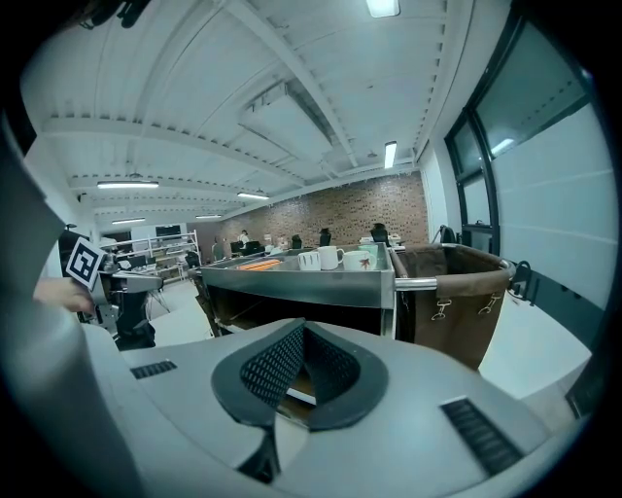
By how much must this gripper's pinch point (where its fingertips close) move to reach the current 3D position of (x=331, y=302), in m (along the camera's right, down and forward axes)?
(0.064, 0.068, 0.211)

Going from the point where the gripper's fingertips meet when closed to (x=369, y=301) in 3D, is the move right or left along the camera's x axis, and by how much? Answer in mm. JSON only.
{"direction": "right", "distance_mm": 136}

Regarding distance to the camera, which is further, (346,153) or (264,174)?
(264,174)

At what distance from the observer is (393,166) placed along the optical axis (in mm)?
3253

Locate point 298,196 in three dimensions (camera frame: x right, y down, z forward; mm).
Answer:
(-254, -1722, 4755)

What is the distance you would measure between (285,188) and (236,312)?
4728 millimetres

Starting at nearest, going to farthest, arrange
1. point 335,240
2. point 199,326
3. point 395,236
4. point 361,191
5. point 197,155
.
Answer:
point 199,326, point 197,155, point 395,236, point 361,191, point 335,240

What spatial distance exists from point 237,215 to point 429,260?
6.975 m

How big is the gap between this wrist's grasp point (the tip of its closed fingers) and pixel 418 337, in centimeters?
34.5

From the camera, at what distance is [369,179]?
367.4 centimetres

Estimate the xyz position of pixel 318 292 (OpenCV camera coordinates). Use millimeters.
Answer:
(27, 101, 328)

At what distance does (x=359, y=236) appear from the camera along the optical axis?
4.106m

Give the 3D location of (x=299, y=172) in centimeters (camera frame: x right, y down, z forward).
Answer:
(-18.9, -217.3, 393.5)

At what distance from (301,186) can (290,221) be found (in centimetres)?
125.7

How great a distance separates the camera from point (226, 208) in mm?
5667

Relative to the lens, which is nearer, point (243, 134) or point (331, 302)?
point (331, 302)

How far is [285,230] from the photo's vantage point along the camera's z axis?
519.0 centimetres

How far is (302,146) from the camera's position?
212.9 centimetres

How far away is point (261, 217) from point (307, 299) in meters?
5.693

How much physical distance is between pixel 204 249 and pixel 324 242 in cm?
551.7

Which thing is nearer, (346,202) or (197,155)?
(197,155)

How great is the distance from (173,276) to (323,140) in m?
6.789

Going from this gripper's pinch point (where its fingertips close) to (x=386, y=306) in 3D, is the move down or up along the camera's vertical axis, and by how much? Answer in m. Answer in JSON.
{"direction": "down", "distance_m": 0.065}

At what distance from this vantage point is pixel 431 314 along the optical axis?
0.240 m

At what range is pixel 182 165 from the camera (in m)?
2.260

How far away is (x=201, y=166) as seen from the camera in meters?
2.558

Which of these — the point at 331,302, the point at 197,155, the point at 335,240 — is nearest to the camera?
the point at 331,302
